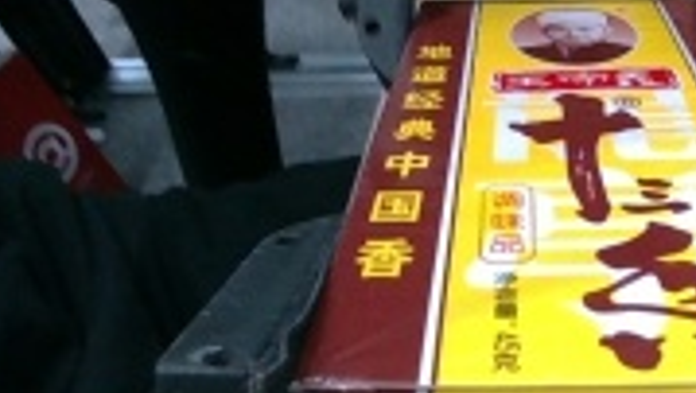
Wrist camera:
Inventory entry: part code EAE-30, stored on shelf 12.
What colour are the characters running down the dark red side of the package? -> They are yellow.
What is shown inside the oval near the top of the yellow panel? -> A portrait of a person
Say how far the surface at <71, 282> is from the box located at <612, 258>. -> 27.7 cm
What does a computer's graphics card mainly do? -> It processes and produces the images shown on the screen.
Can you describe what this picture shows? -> A close view of a yellow and dark red box with Chinese writing and a small portrait, next to a dark gripper part and some dark fabric.
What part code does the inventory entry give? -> EAE-30
